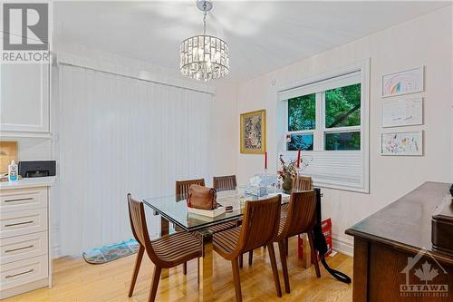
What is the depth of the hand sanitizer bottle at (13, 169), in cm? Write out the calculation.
Edges: (12, 159), (13, 181)
True span ≈ 19.6 cm
Span in pixels = sqrt((13 - 12)^2 + (181 - 159)^2) = 22 px
Focal length ≈ 230 px
Depth = focal length * true span / span in pixels = 230 * 19.6 / 22 = 204.9 cm
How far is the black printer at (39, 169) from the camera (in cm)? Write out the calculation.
Edges: (18, 169), (56, 168)
True span ≈ 37.5 cm
Span in pixels = sqrt((56 - 18)^2 + (169 - 168)^2) = 38 px
Depth = focal length * true span / span in pixels = 230 * 37.5 / 38 = 227.0 cm
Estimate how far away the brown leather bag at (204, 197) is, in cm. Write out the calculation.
Edges: (187, 197), (216, 197)
True span ≈ 23.2 cm
Span in pixels = 216 - 187 = 29 px
Depth = focal length * true span / span in pixels = 230 * 23.2 / 29 = 184.0 cm
